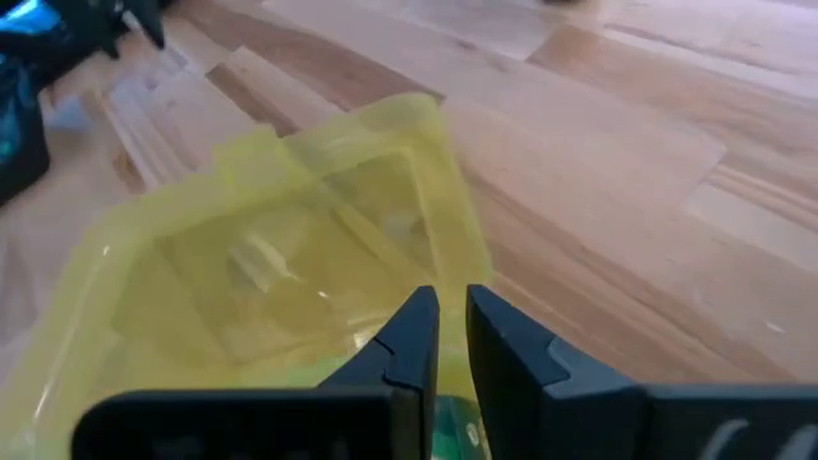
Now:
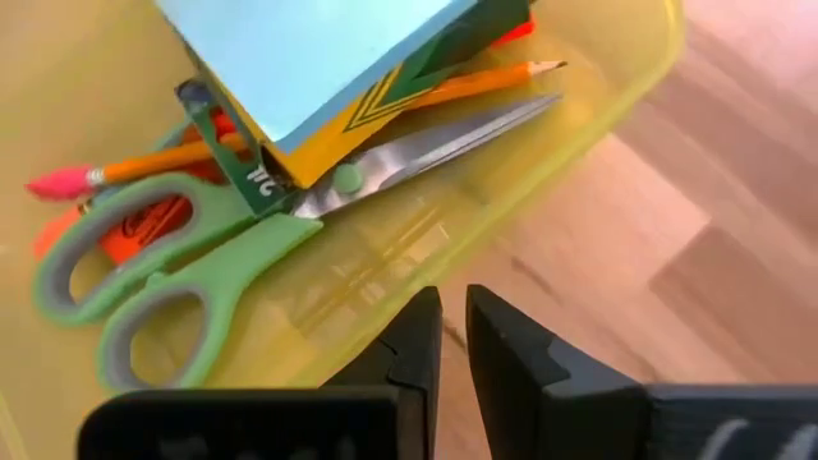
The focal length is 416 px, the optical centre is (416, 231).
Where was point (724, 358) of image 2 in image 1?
out of view
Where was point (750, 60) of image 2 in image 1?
[698, 312]
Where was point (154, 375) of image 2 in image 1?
out of view
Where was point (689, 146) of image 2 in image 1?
hidden
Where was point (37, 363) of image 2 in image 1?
out of view
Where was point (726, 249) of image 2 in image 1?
out of view
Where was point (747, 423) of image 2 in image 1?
on the gripper
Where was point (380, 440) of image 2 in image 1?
on the gripper
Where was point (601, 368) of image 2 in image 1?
on the gripper
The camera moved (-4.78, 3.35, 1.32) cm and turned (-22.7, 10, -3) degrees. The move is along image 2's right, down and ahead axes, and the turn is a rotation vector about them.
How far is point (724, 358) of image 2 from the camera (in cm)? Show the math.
In image 1: out of view, so can't triangulate
Depth ≈ 13.2 cm
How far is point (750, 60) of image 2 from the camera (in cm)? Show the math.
In image 1: (698, 312)
Lens distortion: small
Corrected for the turn = (698, 312) rotated by (22.7, -10, 3) degrees = (601, 157)
Parallax in x = 601 − 750 = -149 px
Pixels from centre = 601 − 416 = 185 px
Depth = (focal length × move right − pixels from centre × move ahead) ÷ parallax = (416 × (-4.78) − 185 × 1.32) ÷ (-149) = (-1988.48 − 244.2) ÷ (-149) = -2232.68 ÷ (-149) = 15.0 cm
